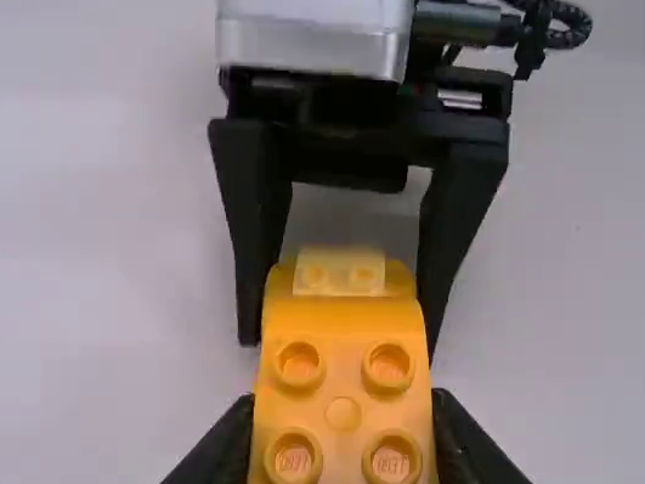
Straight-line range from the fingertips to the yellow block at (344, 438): 0.5 inches.
